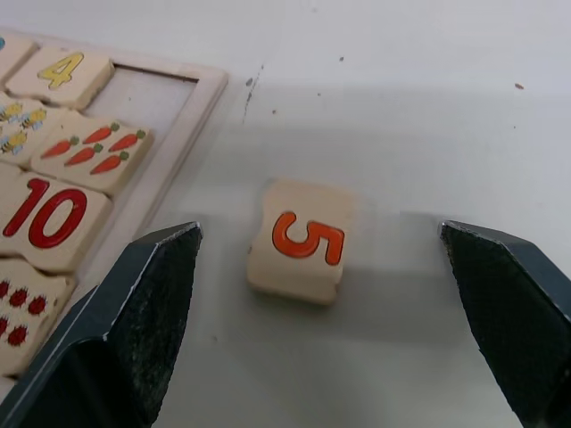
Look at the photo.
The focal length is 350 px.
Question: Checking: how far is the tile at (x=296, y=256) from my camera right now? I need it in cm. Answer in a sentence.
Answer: The range from the camera to the tile at (x=296, y=256) is 10.3 cm.

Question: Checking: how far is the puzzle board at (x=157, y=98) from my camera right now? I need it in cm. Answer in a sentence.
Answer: The range from the camera to the puzzle board at (x=157, y=98) is 13.6 cm.

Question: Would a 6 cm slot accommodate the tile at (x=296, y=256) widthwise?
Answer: yes

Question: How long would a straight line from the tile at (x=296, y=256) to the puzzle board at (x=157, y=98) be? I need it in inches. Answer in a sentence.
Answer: The 3D distance between the tile at (x=296, y=256) and the puzzle board at (x=157, y=98) comes to 3.3 in.

